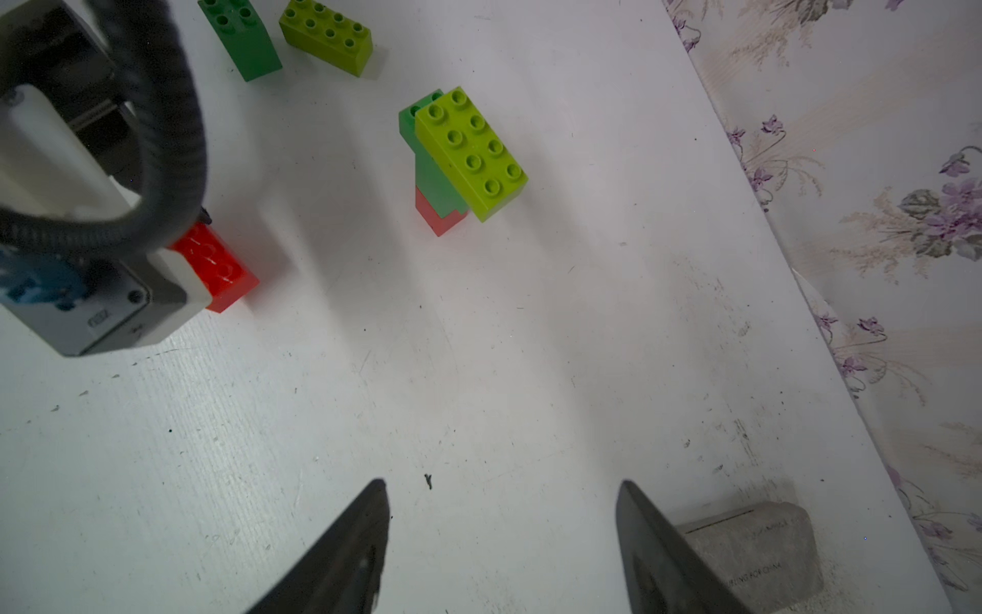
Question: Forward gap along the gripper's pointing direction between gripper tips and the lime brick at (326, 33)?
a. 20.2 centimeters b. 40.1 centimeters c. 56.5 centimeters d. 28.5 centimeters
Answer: d.

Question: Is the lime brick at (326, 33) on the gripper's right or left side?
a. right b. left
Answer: b.

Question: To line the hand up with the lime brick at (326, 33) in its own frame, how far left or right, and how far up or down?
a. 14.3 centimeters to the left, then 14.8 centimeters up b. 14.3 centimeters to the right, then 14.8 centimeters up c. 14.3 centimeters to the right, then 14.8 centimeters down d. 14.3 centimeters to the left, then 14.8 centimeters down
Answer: a.

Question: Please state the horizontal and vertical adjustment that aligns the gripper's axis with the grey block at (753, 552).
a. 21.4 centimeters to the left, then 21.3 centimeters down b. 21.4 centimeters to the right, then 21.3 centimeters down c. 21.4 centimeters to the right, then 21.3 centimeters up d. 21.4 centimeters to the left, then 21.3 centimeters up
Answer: b.

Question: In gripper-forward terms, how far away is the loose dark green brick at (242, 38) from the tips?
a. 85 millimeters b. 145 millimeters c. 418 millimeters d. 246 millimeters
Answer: d.

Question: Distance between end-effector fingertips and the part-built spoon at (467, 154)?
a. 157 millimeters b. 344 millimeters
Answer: a.

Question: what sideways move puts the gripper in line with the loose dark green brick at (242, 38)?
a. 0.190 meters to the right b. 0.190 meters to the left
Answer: b.

